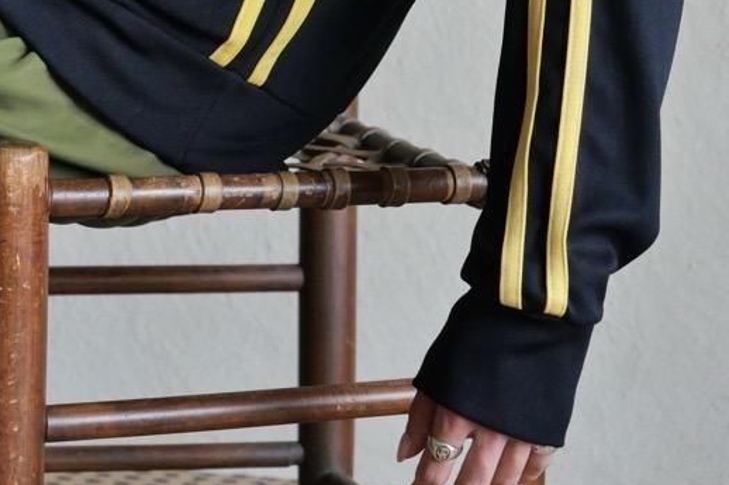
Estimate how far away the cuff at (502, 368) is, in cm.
160.0
